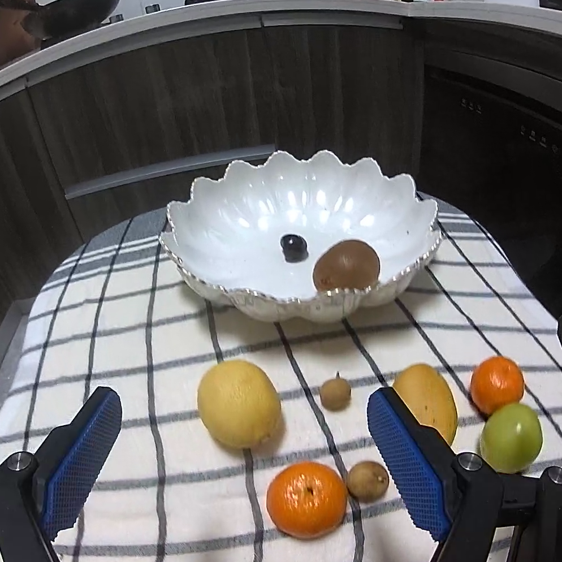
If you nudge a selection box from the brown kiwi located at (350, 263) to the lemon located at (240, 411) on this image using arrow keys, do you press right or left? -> Left
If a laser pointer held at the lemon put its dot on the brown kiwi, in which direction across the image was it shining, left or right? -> Right
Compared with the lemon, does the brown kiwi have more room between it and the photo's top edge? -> No
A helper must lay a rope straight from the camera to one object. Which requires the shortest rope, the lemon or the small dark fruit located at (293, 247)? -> The lemon
